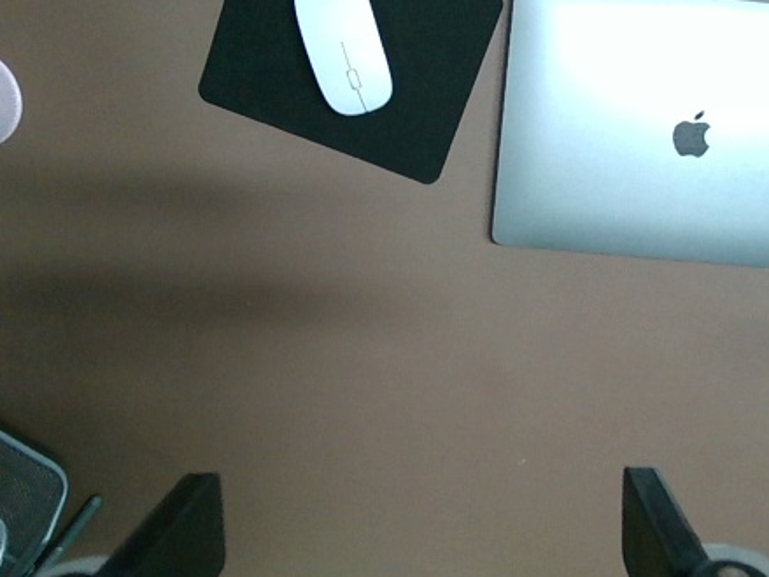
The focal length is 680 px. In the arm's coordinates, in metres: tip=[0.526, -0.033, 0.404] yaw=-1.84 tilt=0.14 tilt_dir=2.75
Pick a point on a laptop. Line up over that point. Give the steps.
Laptop: pixel (696, 128)
Where the gripper would land: (465, 194)
Error right in the image ≈ 0.187 m
Error up in the image ≈ 0.051 m
Image right, in the arm's axes = (cos(yaw), sin(yaw)) = (cos(-1.84), sin(-1.84)) = (-0.266, -0.964)
Image up, in the arm's axes = (-sin(yaw), cos(yaw)) = (0.964, -0.266)
Move = error right * image right + error up * image up = 0.187 * (-0.266, -0.964) + 0.051 * (0.964, -0.266) = (-0.001, -0.194) m
New position = tip + move = (0.526, -0.033) + (-0.001, -0.194) = (0.525, -0.227) m
Distance to move = sqrt((-0.001)^2 + (-0.194)^2) = 0.194 m
Lined up already (within 0.02 m)? 0.194 >= 0.02, so no
